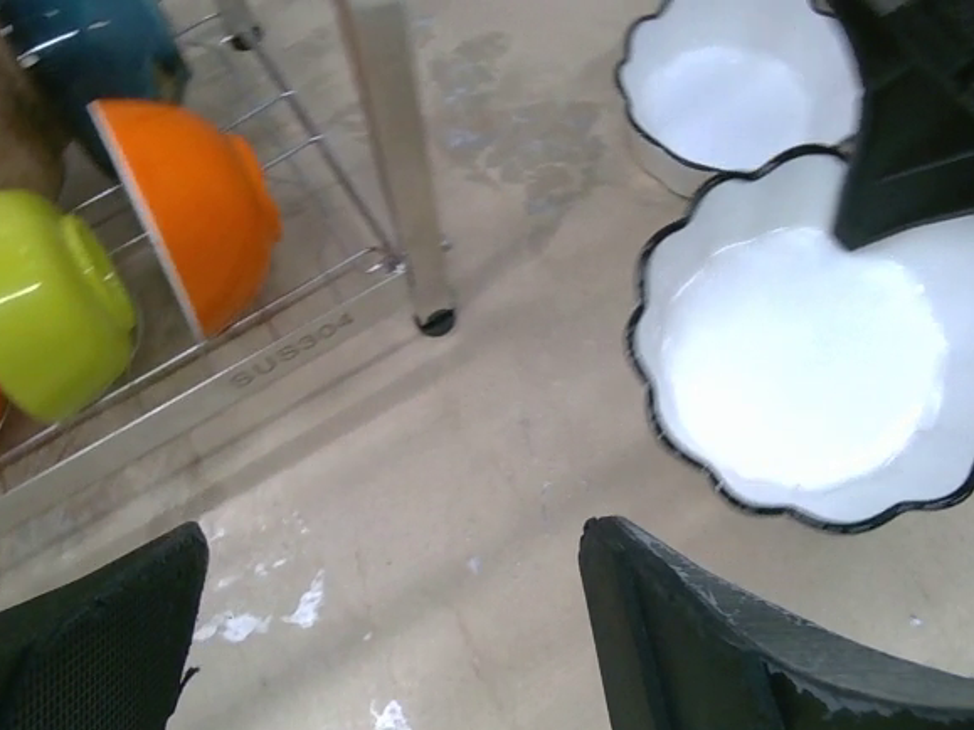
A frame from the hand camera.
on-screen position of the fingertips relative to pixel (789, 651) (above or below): above
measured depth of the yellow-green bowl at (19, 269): 0.29m
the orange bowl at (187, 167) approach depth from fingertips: 0.20m
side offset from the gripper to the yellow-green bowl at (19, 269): left: 0.17m
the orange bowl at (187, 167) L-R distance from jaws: left: 0.10m
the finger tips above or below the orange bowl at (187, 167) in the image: below
